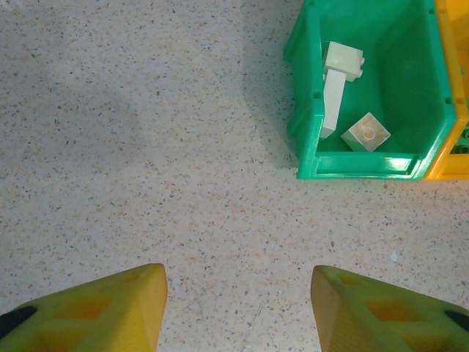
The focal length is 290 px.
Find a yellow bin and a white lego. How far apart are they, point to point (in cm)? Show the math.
Yellow bin: pixel (448, 166), depth ≈ 26.0 cm
White lego: pixel (367, 135), depth ≈ 28.1 cm
Difference in the image plane ≈ 7.4 cm
Depth difference = 28.1 - 26.0 = 2.1 cm
Straight-line distance = sqrt(difference in the image plane^2 + depth difference^2) = sqrt(7.4^2 + 2.1^2) = 7.7 cm
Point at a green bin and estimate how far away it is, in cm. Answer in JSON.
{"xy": [403, 87], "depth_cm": 27.5}
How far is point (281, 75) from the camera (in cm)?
31.7
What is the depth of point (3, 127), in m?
0.28
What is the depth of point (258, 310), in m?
0.26
